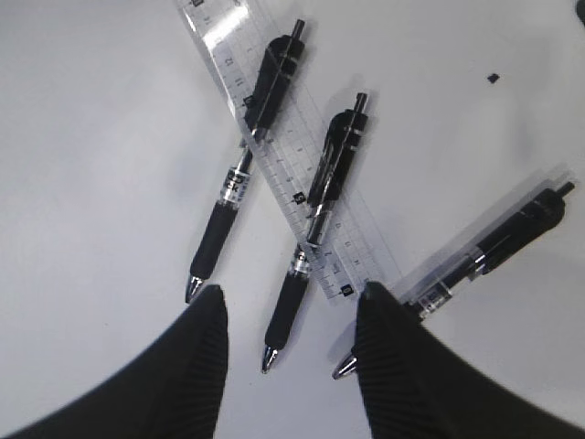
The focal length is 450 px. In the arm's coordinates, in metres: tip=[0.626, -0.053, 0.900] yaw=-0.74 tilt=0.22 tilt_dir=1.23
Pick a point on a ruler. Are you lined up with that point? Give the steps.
Ruler: pixel (291, 166)
Spot straight below the gripper: (303, 209)
Error right in the picture ~ -0.005 m
Error up in the picture ~ 0.021 m
Picture right, in the arm's axes = (cos(yaw), sin(yaw)) = (cos(-0.74), sin(-0.74)) = (0.738, -0.674)
Picture up, in the arm's axes = (-sin(yaw), cos(yaw)) = (0.674, 0.738)
Move = error right * picture right + error up * picture up = -0.005 * (0.738, -0.674) + 0.021 * (0.674, 0.738) = (0.010, 0.019) m
New position = tip + move = (0.626, -0.053) + (0.010, 0.019) = (0.636, -0.034) m
Length of the move = sqrt(0.010**2 + 0.019**2) = 0.021 m
Lined up (within 0.02 m)? 0.021 >= 0.02, so no
